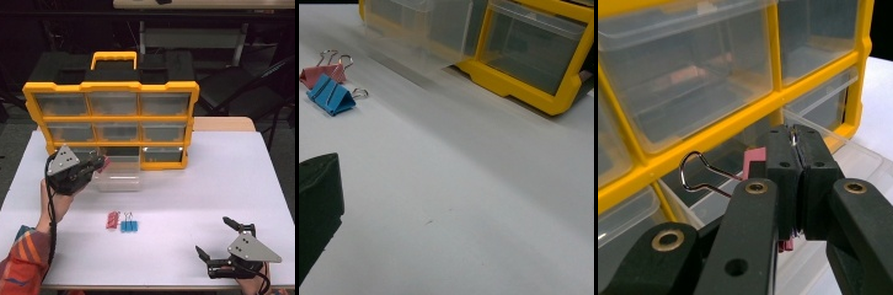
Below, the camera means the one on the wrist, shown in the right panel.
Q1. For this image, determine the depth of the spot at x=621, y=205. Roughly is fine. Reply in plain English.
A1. Somewhere near 169 millimeters.

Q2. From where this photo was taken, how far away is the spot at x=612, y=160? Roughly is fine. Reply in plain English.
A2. Roughly 159 millimeters.

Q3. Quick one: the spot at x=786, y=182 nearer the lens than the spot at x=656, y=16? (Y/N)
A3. Y

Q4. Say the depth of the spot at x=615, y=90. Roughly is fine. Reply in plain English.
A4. 144 millimeters or so.

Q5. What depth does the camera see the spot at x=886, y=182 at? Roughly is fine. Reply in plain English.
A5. It's 161 millimeters away.

